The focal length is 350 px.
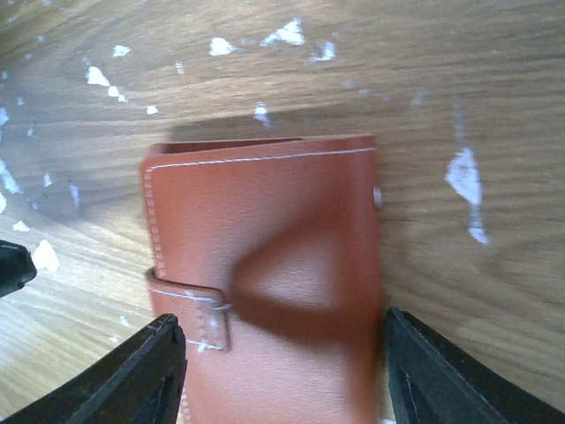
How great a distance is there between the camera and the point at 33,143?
178mm

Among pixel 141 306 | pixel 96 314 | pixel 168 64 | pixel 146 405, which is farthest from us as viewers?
pixel 96 314

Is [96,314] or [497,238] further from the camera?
[96,314]

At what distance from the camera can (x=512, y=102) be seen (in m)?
0.073

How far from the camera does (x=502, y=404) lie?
5.2 cm

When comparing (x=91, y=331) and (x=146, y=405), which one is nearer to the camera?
(x=146, y=405)

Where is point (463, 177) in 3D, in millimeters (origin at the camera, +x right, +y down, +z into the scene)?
(42, -9, 80)

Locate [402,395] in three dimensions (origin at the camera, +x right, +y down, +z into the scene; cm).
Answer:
(2.9, 4.4, 8.3)

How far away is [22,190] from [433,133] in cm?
21.8

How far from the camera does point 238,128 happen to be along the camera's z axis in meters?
0.110

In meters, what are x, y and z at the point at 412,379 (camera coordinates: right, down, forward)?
(0.029, 0.037, 0.077)

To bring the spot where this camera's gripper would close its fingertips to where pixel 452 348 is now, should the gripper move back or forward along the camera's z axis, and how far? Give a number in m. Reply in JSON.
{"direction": "back", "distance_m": 0.026}

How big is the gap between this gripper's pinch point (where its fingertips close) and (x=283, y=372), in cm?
1.3

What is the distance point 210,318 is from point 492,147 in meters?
0.088

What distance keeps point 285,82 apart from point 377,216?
0.152 ft

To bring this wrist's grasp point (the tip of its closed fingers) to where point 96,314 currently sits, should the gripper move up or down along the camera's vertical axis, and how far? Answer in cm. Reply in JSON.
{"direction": "down", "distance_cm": 2.0}

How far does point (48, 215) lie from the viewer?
18.6 centimetres

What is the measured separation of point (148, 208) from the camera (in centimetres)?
11.0

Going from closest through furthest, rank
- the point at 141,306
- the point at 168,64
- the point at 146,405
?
the point at 146,405 → the point at 168,64 → the point at 141,306

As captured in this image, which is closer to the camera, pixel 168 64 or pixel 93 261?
pixel 168 64

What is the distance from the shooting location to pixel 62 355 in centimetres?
21.3

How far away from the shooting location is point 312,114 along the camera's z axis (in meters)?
0.096

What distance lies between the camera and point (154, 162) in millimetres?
105

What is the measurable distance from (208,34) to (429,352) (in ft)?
0.352

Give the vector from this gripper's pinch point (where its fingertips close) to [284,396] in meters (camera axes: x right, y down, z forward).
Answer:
(0.000, 0.021, 0.005)

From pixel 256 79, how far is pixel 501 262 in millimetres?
82

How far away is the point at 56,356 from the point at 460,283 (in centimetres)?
24.2
